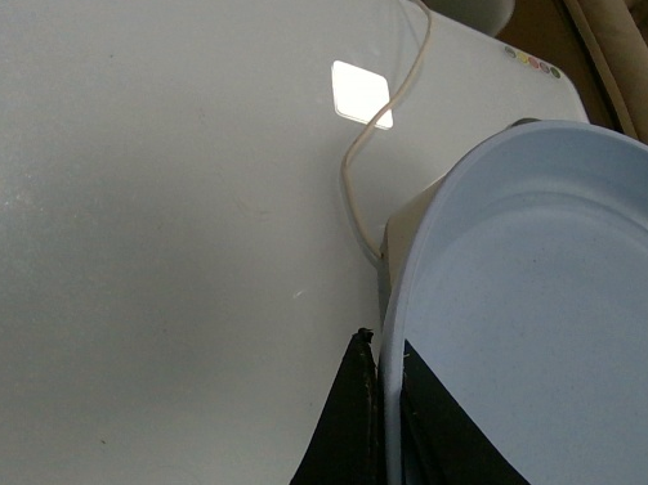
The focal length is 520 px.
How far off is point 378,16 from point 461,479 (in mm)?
702

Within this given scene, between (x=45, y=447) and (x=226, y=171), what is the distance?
0.248 m

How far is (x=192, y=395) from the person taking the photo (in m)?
0.355

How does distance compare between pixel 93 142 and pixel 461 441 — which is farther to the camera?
pixel 93 142

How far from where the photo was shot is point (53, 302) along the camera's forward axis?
335mm

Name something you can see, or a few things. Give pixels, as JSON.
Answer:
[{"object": "pale cord", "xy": [351, 155]}]

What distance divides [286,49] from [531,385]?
0.506 m

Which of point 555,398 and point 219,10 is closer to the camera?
point 555,398

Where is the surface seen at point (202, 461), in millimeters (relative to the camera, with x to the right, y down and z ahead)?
(-80, 145, 342)

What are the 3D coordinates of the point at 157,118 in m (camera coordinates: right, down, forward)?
(-0.144, -0.107, 0.439)

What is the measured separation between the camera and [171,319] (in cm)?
37.0

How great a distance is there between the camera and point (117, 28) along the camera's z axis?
461mm

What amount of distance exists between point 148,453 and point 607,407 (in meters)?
0.279

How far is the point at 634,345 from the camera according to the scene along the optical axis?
0.159 m

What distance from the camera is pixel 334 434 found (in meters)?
0.072

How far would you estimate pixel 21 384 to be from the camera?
309 mm

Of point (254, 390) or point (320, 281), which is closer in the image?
point (254, 390)

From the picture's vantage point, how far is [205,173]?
17.28 inches
